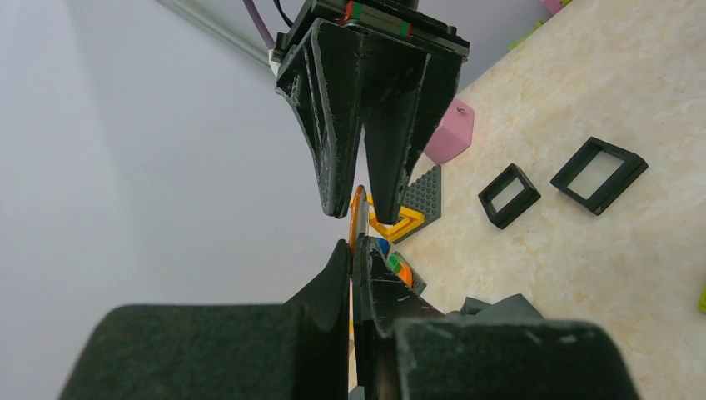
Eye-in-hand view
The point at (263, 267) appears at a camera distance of 28 inches.
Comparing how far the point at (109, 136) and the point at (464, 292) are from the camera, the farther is the point at (109, 136).
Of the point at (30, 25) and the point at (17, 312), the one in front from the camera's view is the point at (17, 312).
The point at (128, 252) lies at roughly 23 inches from the camera.
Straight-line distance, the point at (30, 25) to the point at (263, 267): 24 inches.
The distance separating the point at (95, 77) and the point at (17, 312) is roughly 17 inches.
